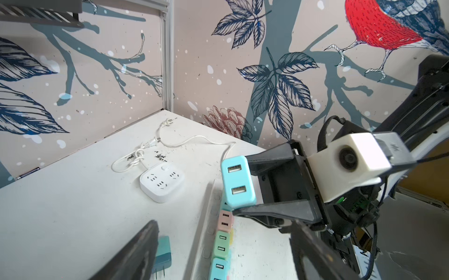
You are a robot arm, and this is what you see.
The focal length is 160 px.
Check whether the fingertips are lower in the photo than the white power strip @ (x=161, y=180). yes
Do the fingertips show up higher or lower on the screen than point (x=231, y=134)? lower
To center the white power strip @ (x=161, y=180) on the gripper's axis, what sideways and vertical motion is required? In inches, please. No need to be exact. left: 6, then down: 8
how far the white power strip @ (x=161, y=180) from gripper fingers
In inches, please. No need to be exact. 15
